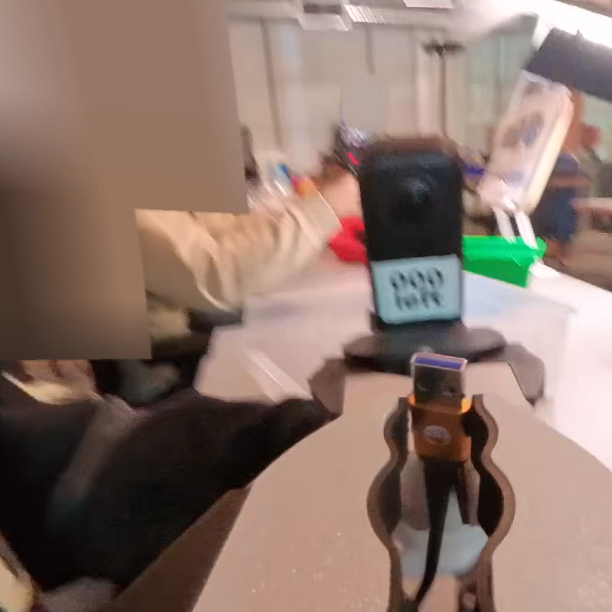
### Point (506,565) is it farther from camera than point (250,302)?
no

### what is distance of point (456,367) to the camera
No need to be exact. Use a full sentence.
From where the picture was taken, point (456,367) is about 121 mm away.

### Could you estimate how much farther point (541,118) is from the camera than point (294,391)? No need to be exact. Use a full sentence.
Seen from the camera, point (541,118) lies further off than point (294,391) by about 672 mm.

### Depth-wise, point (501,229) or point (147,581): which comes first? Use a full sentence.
Weighing point (501,229) against point (147,581) for camera distance, the nearer is point (147,581).

